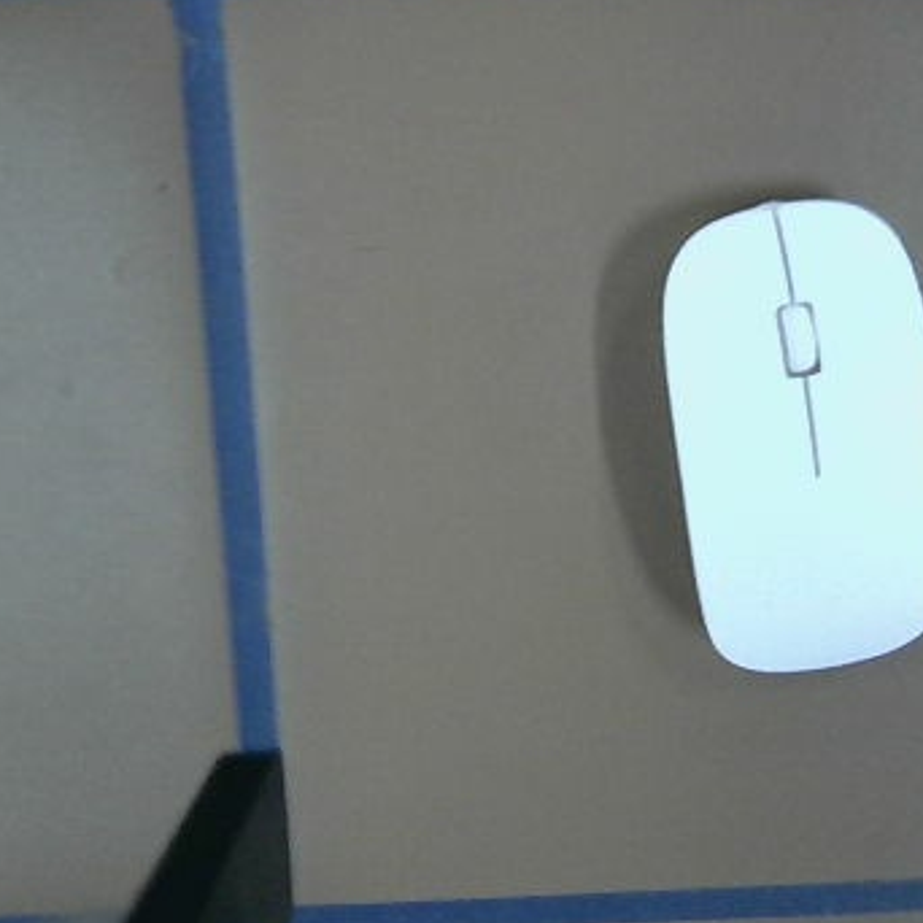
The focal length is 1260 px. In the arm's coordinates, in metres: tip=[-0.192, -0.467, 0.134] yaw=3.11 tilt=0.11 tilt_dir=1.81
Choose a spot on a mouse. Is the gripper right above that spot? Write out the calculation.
Mouse: at (808, 435)
Going straight down, the gripper lands at: (599, 437)
Gap right in the image ≈ 0.046 m
Gap up in the image ≈ 0.003 m
Image right, in the arm's axes = (cos(yaw), sin(yaw)) = (cos(3.11), sin(3.11)) = (-1.000, 0.032)
Image up, in the arm's axes = (-sin(yaw), cos(yaw)) = (-0.032, -1.000)
Move = gap right × image right + gap up × image up = 0.046 × (-1.000, 0.032) + 0.003 × (-0.032, -1.000) = (-0.046, -0.002) m
Goal = tip + move = (-0.192, -0.467) + (-0.046, -0.002) = (-0.238, -0.469) m
Length of the move = √((-0.046)² + (-0.002)²) = 0.046 m
Lined up (within 0.02 m)? 0.046 ≥ 0.02, so no
